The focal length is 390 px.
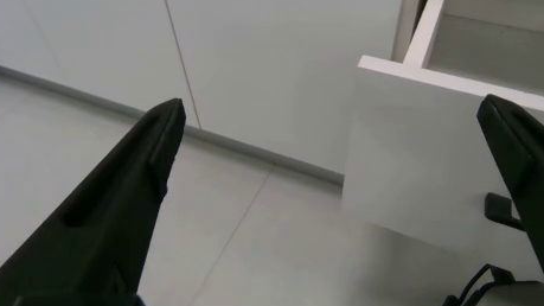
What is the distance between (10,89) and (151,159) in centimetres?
119.2

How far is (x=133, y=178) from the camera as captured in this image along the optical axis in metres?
0.095

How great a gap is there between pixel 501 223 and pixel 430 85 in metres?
0.155

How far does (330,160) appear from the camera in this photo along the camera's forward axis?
2.357 feet

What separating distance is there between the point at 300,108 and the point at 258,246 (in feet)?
0.930

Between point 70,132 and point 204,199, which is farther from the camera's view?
point 70,132

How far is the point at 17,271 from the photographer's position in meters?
0.074

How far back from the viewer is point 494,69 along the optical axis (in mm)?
545

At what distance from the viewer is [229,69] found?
67.5 cm

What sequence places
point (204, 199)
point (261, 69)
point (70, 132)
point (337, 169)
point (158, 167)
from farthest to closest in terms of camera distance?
point (70, 132), point (204, 199), point (337, 169), point (261, 69), point (158, 167)

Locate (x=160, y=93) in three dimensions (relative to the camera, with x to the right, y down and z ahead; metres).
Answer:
(-0.226, -0.124, 0.804)

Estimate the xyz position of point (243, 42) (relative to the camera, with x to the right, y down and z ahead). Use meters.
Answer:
(-0.045, -0.179, 0.620)

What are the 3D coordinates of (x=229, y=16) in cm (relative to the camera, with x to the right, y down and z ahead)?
(-6.6, -21.4, 59.8)

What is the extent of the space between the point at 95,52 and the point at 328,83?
502mm

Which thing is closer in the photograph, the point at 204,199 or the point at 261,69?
the point at 261,69

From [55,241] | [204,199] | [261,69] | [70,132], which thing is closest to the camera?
[55,241]

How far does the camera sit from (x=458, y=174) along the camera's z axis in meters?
0.340

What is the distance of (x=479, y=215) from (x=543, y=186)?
0.310 metres

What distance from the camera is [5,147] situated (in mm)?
963

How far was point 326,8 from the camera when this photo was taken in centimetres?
51.7

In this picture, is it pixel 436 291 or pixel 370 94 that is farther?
pixel 436 291

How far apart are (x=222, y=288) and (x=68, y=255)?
0.684 m

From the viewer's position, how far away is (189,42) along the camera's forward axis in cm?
67.2
